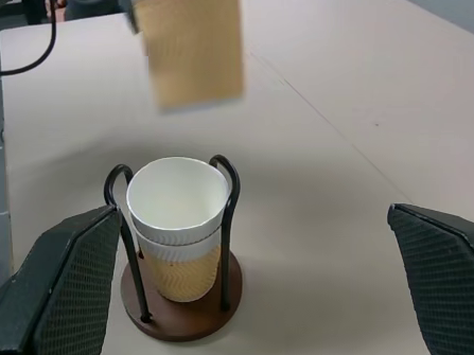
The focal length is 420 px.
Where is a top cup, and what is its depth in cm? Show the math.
Pixel: (177, 195)
Endpoints: (127, 201), (226, 201)
Span in the image = 226 - 127 = 99 px
Physical span ≈ 6.6 cm
Distance from the camera = focal length * physical span / span in the image = 420 * 6.6 / 99 = 28.0 cm
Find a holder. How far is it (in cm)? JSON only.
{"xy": [172, 320], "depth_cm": 33.2}
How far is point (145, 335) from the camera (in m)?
0.330
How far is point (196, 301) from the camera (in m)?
0.345
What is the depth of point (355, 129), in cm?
53.2
